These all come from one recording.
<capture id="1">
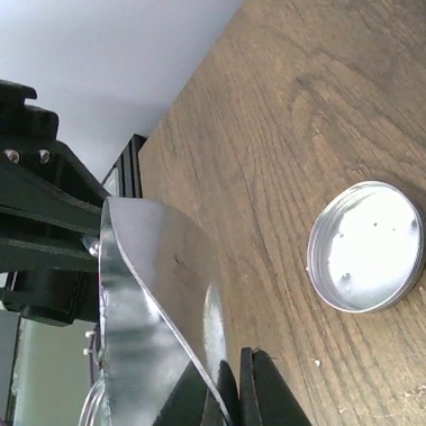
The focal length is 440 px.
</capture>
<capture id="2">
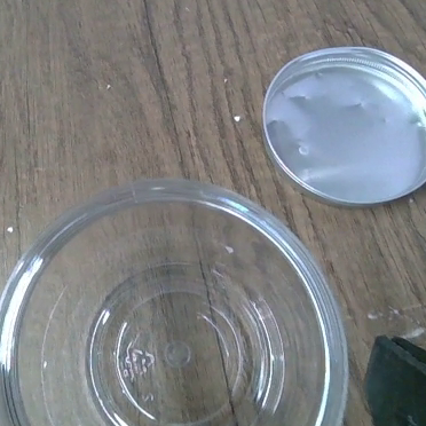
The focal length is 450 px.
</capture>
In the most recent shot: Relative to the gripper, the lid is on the right.
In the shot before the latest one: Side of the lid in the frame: right.
